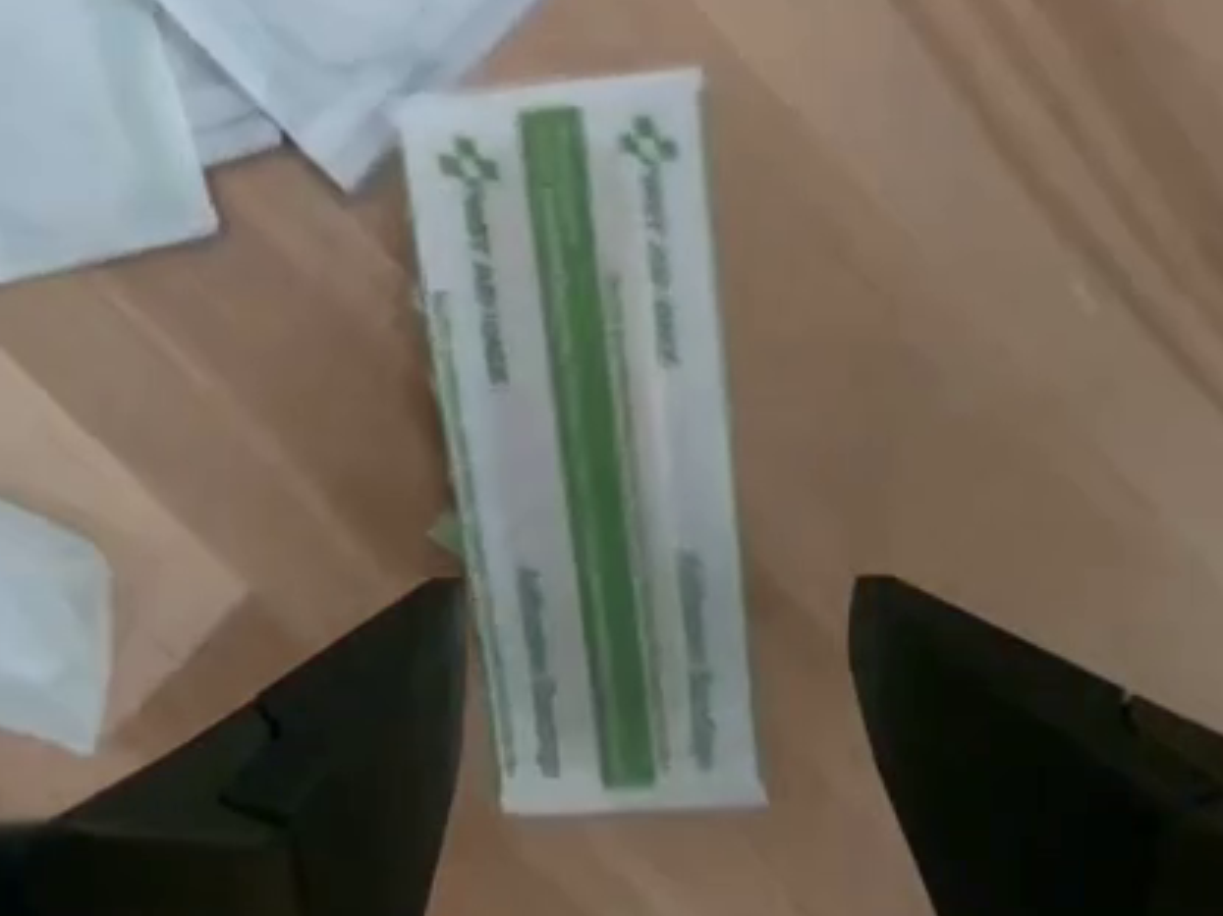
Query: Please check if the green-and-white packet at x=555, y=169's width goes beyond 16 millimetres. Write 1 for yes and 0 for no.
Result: 1
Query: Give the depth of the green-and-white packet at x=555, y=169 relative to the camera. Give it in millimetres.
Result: Approximately 110 millimetres.
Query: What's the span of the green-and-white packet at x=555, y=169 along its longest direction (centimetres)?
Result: Approximately 9.3 centimetres.
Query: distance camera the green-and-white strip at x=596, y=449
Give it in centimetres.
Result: Approximately 11.9 centimetres.
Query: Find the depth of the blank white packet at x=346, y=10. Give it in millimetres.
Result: Approximately 108 millimetres.
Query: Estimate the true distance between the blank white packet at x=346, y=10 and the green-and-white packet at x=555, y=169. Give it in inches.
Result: Approximately 1.2 inches.
